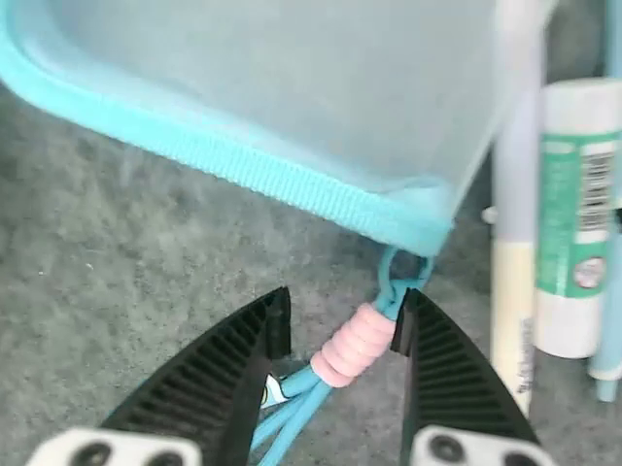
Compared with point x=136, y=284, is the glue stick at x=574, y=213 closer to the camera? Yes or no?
yes
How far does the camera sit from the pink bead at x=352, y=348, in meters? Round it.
0.15m
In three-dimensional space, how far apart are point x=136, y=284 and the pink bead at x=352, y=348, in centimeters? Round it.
8cm
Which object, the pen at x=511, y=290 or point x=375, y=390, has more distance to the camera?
point x=375, y=390
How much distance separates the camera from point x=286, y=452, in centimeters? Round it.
17cm
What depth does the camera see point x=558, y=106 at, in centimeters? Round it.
12cm
